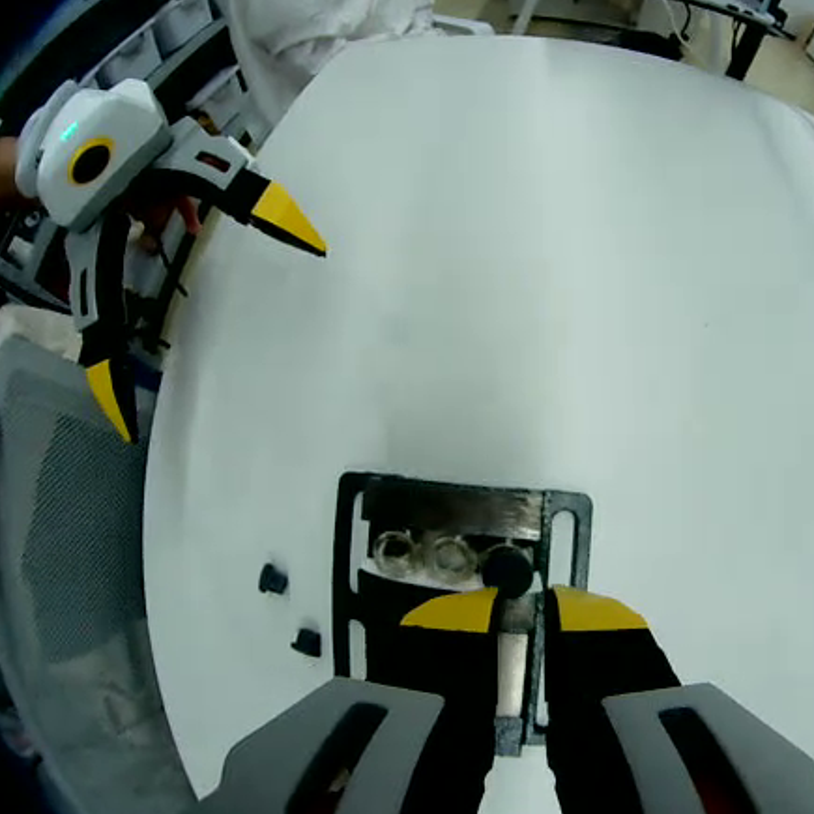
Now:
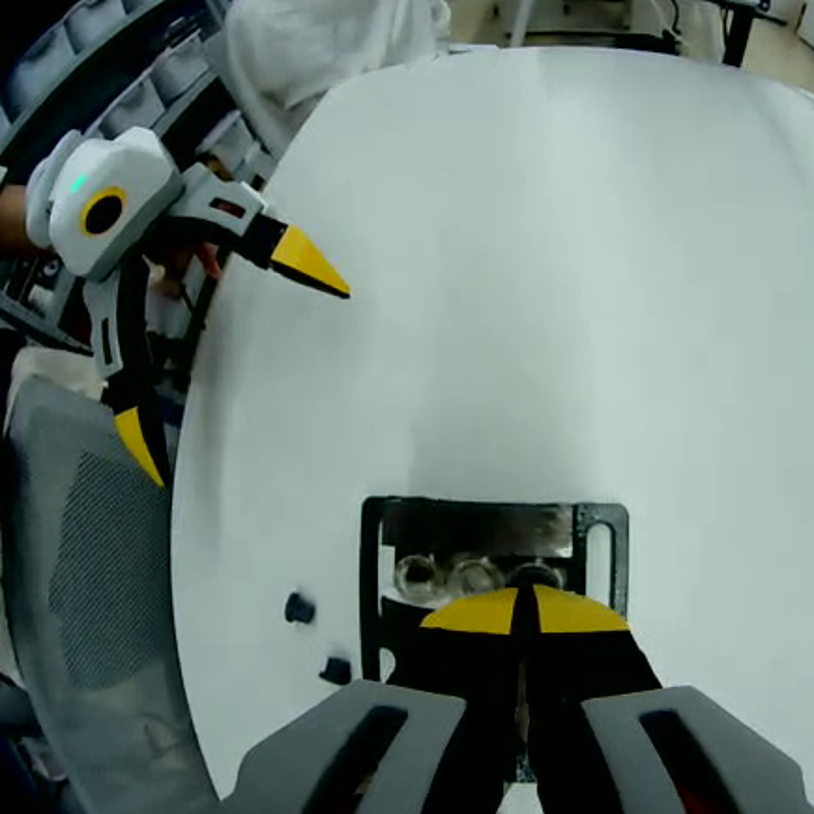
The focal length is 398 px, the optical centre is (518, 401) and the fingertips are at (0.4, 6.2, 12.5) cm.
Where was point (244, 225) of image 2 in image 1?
[227, 179]
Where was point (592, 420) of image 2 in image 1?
[563, 411]
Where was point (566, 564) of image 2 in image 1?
[533, 546]
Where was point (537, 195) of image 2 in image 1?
[527, 184]
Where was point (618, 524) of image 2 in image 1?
[582, 513]
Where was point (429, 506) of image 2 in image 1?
[405, 484]
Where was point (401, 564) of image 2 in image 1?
[379, 539]
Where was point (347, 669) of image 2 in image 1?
[317, 641]
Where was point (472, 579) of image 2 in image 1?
[446, 556]
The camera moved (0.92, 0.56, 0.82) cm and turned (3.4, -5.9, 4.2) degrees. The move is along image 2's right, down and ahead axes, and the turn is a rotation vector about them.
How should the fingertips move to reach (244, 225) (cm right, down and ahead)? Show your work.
Same point in image 1: (227, 179)
Lens distortion: too large to triangulate
Depth ≈ 15.2 cm
Right of the camera ≈ -14.0 cm
Down from the camera ≈ -9.0 cm
From the fingertips = (right, down, depth) − fingertips = (-14.0, -9.0, 15.2) − (0.4, 6.2, 12.5) = (-14.4, -15.2, 2.7) cm
If I closed now, would that point be between the fingertips? no
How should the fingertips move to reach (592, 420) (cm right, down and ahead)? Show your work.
Same point in image 1: (563, 411)
Lens distortion: small
Without the rotation = (563, 411) rotated by (-3.4, 5.9, -4.2) degrees = (607, 430)
Parallax in x = 607 − 592 = 15 px
Pixels from centre = 607 − 518 = 89 px
Depth = (focal length × move right − pixels from centre × move ahead) ÷ parallax = (398 × 0.92 − 89 × 0.82) ÷ 15 = (366.16 − 72.98) ÷ 15 = 293.18 ÷ 15 = 19.5 cm
Right of the camera = (x − centre x) × depth ÷ focal length = (592 − 518) × 19.5 ÷ 398 = 3.6 cm
Down from the camera = (y − centre y) × depth ÷ focal length = (420 − 401) × 19.5 ÷ 398 = 0.9 cm
From the fingertips = (right, down, depth) − fingertips = (3.6, 0.9, 19.5) − (0.4, 6.2, 12.5) = (3.2, -5.3, 7.0) cm
If I closed now, would that point be between the fingertips? no
